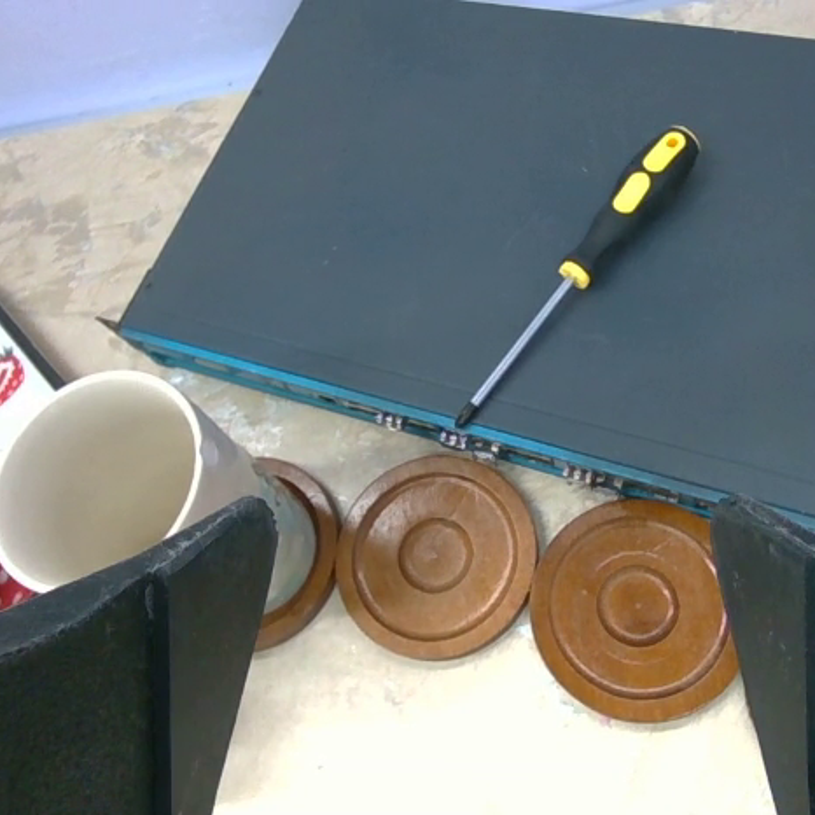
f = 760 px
| width across the coaster at (438, 555) | 10.6 cm |
| distance from the coaster at (438, 555) to the yellow-and-black screwdriver at (658, 170) | 23.3 cm |
